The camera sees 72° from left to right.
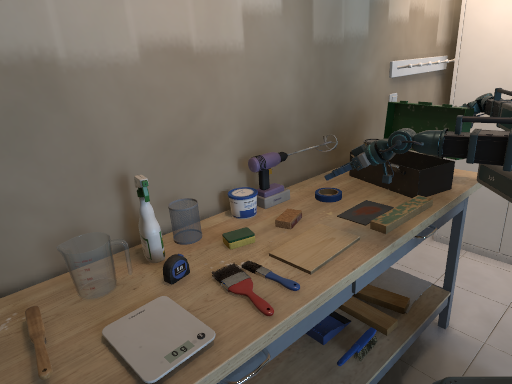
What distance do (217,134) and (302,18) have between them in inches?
25.25

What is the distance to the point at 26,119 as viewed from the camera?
92.6 centimetres

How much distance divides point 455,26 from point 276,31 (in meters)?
1.769

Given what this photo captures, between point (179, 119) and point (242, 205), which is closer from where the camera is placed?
point (179, 119)

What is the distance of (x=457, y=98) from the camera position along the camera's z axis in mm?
2409

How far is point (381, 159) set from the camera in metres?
1.005

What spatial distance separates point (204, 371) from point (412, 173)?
43.18 inches

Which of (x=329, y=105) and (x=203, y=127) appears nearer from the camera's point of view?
(x=203, y=127)

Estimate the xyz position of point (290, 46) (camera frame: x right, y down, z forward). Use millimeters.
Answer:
(145, -613, 1487)

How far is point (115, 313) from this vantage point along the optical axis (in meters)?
0.872

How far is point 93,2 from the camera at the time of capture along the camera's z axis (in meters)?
0.969

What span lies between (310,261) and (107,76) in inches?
31.52

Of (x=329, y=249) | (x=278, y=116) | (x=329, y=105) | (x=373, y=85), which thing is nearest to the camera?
(x=329, y=249)

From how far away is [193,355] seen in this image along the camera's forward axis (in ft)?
2.394

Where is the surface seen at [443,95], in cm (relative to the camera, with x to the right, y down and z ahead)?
(138.1, -71.1, 259.8)

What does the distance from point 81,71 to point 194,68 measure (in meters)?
0.369

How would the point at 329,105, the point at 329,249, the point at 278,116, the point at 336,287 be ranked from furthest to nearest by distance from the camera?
the point at 329,105 > the point at 278,116 > the point at 329,249 > the point at 336,287

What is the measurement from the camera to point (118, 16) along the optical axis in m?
1.019

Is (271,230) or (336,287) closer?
(336,287)

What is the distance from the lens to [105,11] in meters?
0.994

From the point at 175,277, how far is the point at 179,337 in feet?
0.767

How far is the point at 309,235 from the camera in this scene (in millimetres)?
1163

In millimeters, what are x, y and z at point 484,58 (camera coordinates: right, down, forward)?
(1444, -844, 2230)
